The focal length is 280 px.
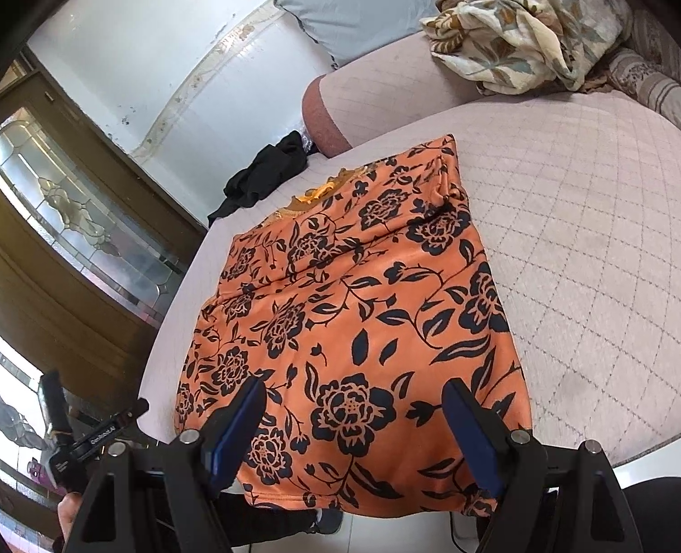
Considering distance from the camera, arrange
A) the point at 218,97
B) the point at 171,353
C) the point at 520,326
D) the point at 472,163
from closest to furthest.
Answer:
1. the point at 520,326
2. the point at 472,163
3. the point at 171,353
4. the point at 218,97

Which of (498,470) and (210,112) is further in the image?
(210,112)

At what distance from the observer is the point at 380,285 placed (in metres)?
0.275

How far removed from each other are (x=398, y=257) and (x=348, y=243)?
8.1 cm

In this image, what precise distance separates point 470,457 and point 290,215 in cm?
51.4

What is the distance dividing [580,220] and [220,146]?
1.197 m

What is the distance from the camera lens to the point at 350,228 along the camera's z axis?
1.203 feet

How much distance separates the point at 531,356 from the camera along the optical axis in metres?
0.157

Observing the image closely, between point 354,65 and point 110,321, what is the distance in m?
1.152

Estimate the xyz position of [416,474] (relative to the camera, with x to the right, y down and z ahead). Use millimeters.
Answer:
(54, 141, 157)

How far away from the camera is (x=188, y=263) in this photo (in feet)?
3.656

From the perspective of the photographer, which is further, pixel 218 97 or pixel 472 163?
pixel 218 97

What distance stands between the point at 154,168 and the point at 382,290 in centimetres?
135.0

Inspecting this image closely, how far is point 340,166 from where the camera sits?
61.6 cm

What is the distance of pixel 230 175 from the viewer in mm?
1116

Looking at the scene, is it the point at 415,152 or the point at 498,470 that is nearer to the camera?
the point at 498,470

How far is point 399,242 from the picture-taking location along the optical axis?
0.975ft

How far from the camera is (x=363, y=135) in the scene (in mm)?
667

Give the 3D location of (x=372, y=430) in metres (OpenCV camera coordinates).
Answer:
(0.025, 0.119, 0.191)

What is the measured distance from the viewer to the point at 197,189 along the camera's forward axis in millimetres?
1186

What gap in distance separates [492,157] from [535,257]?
20.5 cm

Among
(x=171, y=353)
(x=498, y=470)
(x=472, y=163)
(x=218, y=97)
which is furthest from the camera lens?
(x=218, y=97)

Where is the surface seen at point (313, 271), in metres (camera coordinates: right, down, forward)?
(-0.037, -0.007, 0.372)
